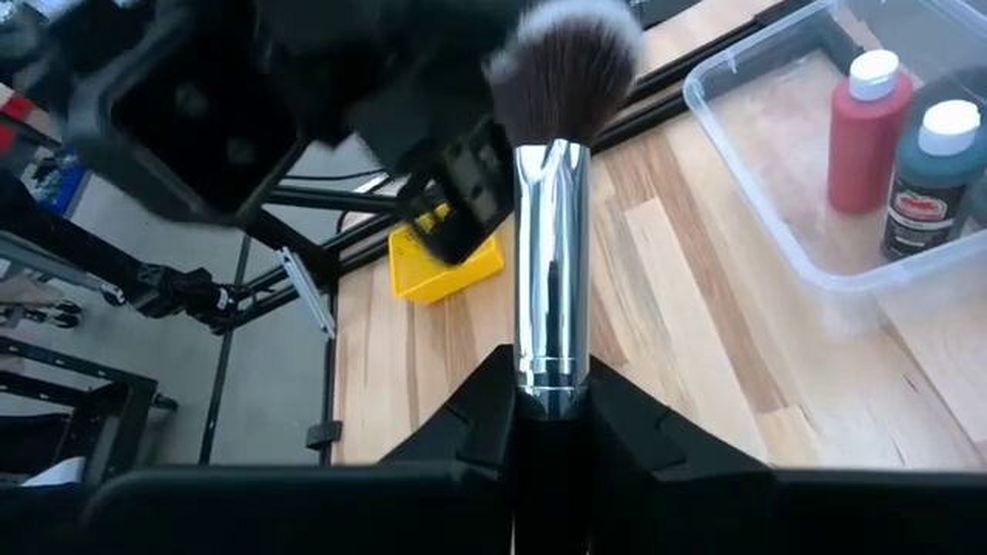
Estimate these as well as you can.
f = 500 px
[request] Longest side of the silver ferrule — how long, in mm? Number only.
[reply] 45
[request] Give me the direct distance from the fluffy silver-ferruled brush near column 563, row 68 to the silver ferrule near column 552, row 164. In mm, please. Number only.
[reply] 16
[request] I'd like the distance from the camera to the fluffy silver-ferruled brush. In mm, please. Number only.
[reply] 82
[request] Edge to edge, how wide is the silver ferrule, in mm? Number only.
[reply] 12
